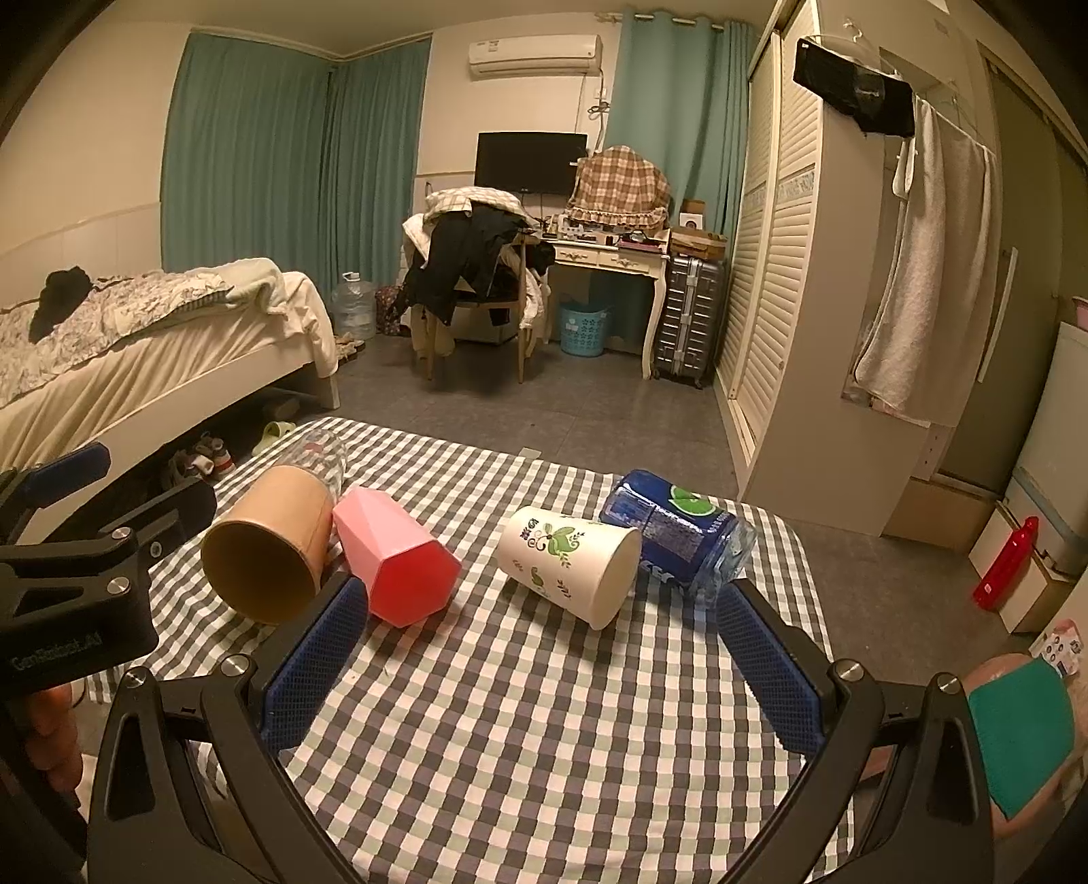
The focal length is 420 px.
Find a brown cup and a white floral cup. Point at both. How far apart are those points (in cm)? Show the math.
Brown cup: at (269, 555), depth ≈ 26.2 cm
White floral cup: at (572, 565), depth ≈ 24.6 cm
Gap across the image ≈ 22.5 cm
Depth gap = 26.2 - 24.6 = 1.6 cm
Straight-line distance = √(gap across the image² + depth gap²) = √(22.5² + 1.6²) = 22.6 cm
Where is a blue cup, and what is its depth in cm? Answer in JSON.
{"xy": [674, 531], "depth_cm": 27.9}
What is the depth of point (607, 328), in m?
2.584
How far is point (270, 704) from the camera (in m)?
0.055
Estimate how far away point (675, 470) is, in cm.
149.4
